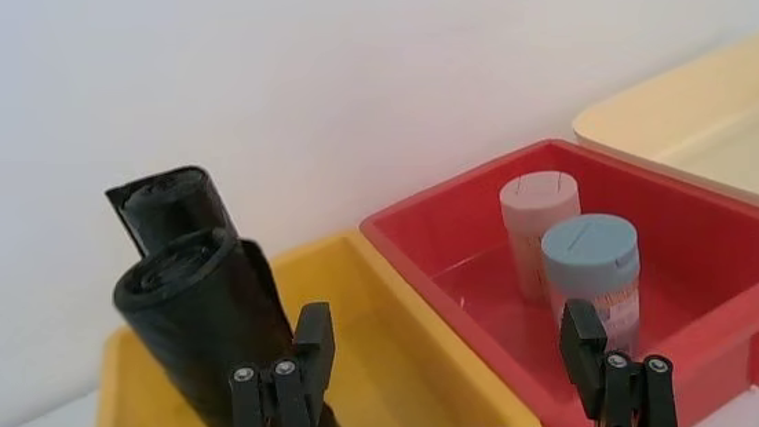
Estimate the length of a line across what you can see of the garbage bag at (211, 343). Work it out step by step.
Real size ~ 4.4 cm
Edges: (170, 375), (271, 298)
Size in pixels = sqrt((271 - 170)**2 + (375 - 298)**2) = 127 px
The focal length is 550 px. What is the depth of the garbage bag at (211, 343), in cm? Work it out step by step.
Distance from the camera = focal length * real size / size in pixels = 550 * 4.4 / 127 = 19.1 cm
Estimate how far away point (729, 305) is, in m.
0.24
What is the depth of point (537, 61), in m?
0.50
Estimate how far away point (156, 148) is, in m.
0.39
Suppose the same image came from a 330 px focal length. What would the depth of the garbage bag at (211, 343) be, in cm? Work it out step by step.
Distance from the camera = focal length * real size / size in pixels = 330 * 4.4 / 127 = 11.4 cm
